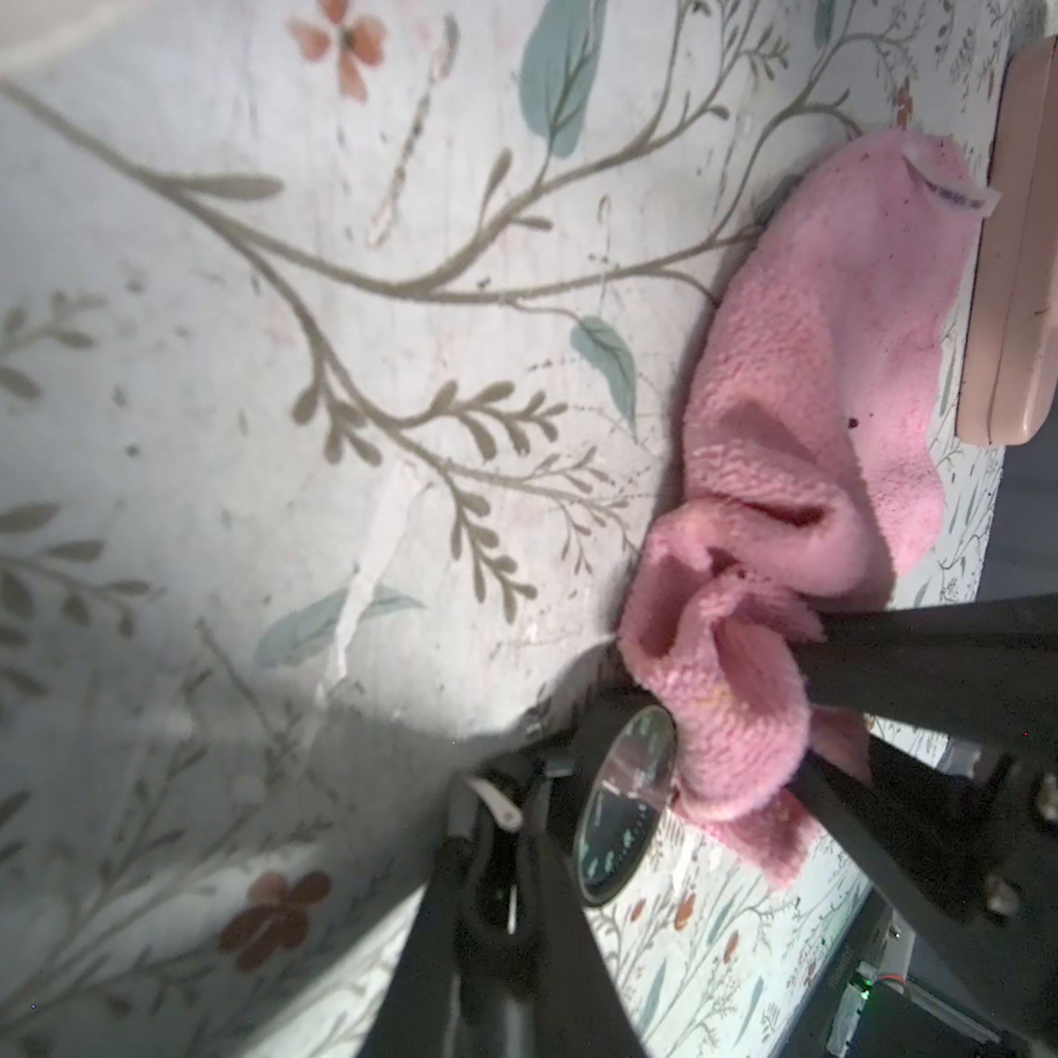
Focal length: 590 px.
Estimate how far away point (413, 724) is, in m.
0.092
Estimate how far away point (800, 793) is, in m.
0.134
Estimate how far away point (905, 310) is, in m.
0.179
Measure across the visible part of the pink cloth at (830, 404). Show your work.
Physical span ≈ 16.8 cm
Endpoints: (704, 825), (912, 133)
Apparent span = √((912 - 704)² + (825 - 133)²) = 723 px
